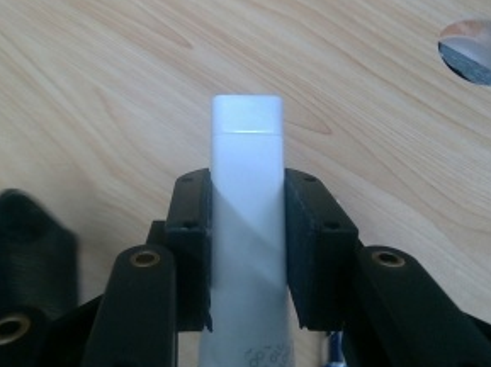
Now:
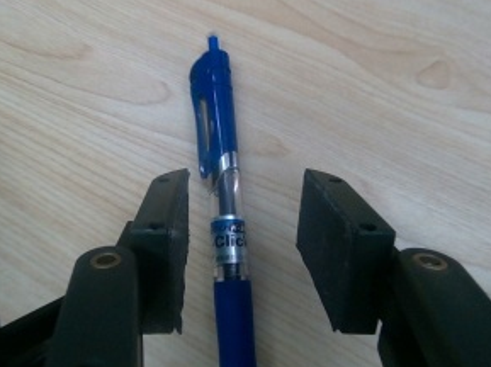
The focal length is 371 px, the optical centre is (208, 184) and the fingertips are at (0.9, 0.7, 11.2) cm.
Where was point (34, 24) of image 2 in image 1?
[184, 156]
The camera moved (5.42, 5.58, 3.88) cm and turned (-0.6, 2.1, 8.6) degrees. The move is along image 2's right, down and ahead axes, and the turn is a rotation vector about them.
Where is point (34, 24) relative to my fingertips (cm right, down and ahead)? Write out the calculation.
In image 1: (184, 156)
Lens distortion: small
With the camera's turn undone = (184, 156) rotated by (0.6, -2.1, -8.6) degrees = (166, 157)
Shift in y = 157 - 24 = 133 px
Pixels from centre = 157 - 184 = -27 px
Depth = (focal length * move down - pixels from centre * move ahead) / shift = (371 * 5.58 - (-27) * 3.88) / 133 = (2070.18 - (-104.76)) / 133 = 2174.94 / 133 = 16.4 cm
Right of the camera ~ -7.8 cm
Down from the camera ~ -7.2 cm
Offset = (right, down, depth) - fingertips = (-7.8, -7.2, 16.4) - (0.9, 0.7, 11.2) = (-8.7, -7.9, 5.2) cm
Between the fingers? no
